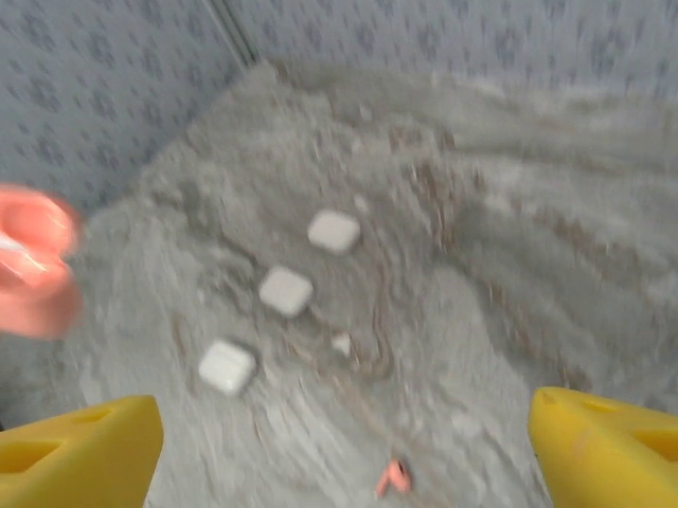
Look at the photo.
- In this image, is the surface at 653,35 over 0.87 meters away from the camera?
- No.
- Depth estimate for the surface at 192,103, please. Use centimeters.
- 82.1 centimeters.
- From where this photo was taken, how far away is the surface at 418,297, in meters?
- 0.407 meters.
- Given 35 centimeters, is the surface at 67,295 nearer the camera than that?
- Yes.
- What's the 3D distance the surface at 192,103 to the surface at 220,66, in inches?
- 3.9 inches.
